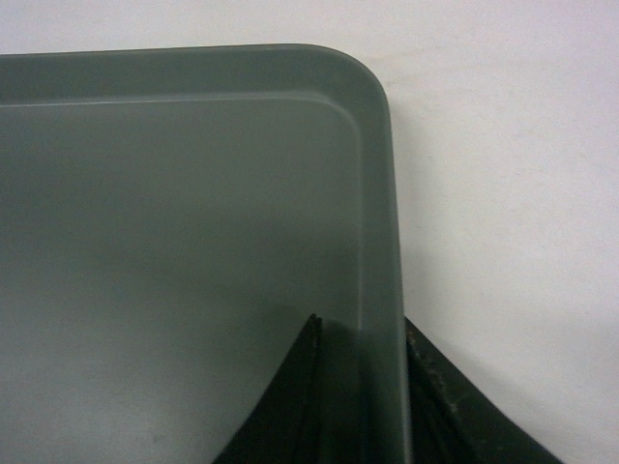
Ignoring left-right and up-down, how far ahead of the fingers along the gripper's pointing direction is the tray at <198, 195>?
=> Close to 3.6 cm.
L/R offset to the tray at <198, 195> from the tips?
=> Looks like 4.7 cm left.
